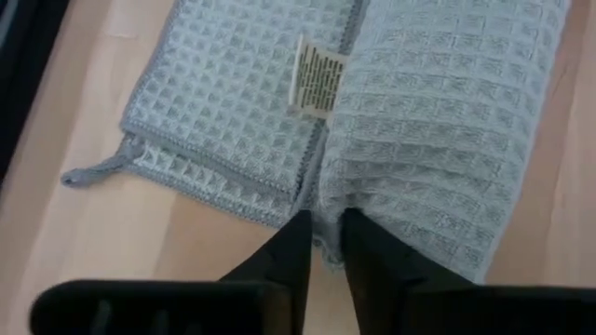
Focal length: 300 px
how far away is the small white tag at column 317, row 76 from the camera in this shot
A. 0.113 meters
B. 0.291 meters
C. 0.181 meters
A
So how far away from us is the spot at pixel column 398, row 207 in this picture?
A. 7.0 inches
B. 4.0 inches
B
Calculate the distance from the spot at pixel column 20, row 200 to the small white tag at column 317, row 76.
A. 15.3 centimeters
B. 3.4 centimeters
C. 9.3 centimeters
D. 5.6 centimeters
A
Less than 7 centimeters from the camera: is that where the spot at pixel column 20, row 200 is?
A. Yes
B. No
B
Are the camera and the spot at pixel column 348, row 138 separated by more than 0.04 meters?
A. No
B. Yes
B
